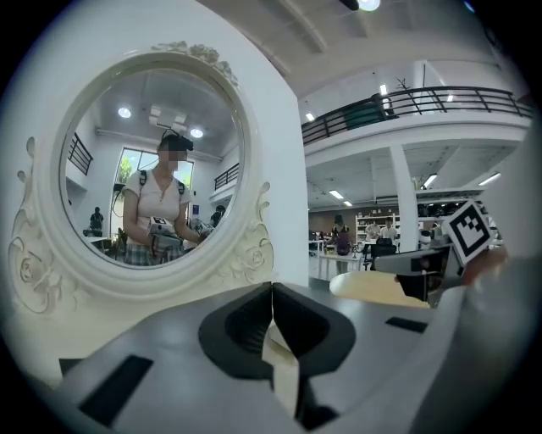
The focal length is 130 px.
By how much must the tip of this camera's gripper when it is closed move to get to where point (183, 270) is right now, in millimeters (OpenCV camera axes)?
(-172, 43, 93)

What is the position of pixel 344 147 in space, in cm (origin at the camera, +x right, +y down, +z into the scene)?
(145.4, -144.5, 211.1)

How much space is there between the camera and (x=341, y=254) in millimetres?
2502

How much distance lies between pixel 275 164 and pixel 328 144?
2545mm

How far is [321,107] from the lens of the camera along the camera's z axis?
3.017 meters

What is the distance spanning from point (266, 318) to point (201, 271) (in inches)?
7.59

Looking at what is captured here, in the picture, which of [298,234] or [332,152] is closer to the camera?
[298,234]

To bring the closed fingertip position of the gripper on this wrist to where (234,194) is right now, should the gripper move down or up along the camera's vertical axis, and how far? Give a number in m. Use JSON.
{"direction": "up", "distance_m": 0.121}

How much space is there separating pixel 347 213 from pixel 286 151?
590.4 centimetres

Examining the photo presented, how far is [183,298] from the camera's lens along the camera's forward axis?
203 millimetres

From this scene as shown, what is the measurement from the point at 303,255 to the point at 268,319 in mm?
568

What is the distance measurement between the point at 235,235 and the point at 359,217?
6362 mm

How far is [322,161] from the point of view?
2429mm

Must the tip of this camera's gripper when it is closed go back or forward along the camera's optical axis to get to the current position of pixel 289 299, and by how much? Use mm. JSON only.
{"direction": "back", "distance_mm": 28}

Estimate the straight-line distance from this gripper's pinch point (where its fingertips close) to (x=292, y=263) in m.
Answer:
0.450

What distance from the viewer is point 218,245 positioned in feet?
0.854

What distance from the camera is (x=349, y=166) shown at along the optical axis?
2.678 meters

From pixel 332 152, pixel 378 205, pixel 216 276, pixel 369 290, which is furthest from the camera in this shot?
pixel 378 205

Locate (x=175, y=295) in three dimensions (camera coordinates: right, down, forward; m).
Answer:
(-0.182, 0.145, 0.189)

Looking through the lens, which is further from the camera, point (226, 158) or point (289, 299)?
point (226, 158)

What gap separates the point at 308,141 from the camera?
9.216 ft

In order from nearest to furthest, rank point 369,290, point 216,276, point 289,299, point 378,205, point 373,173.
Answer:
point 289,299 < point 216,276 < point 369,290 < point 373,173 < point 378,205

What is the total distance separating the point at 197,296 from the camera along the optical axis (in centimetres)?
22.6

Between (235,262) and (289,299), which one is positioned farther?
(235,262)

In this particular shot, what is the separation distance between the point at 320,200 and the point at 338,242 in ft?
9.333

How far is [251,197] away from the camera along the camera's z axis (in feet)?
1.095

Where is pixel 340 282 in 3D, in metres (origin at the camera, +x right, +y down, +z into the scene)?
(0.418, 0.375, 0.658)
